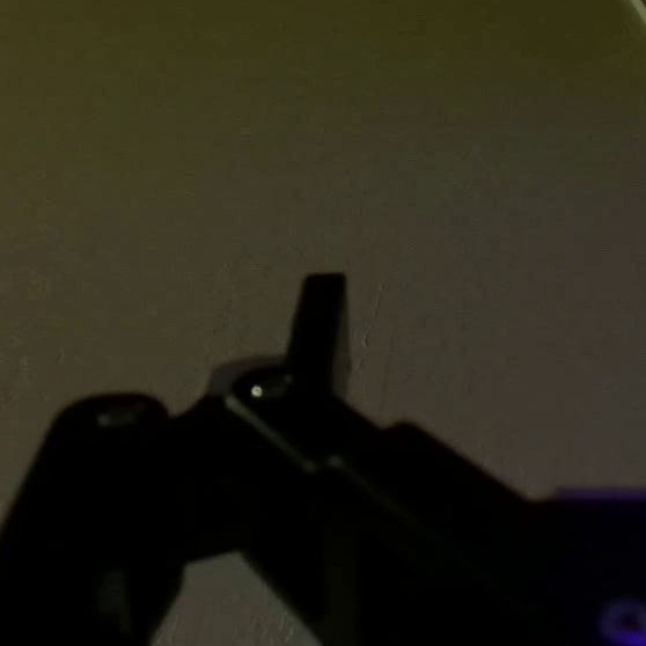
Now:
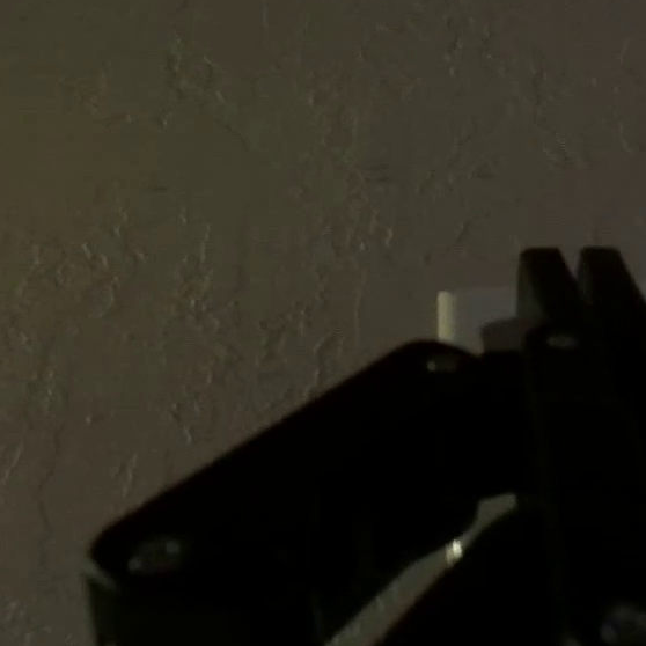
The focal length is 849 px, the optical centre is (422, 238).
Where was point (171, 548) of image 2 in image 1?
on the gripper
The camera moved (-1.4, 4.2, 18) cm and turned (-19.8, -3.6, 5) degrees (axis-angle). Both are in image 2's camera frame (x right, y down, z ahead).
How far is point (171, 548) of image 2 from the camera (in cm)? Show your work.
In image 1: it moves with the camera, so can't triangulate
Estimated depth ≈ 8.5 cm
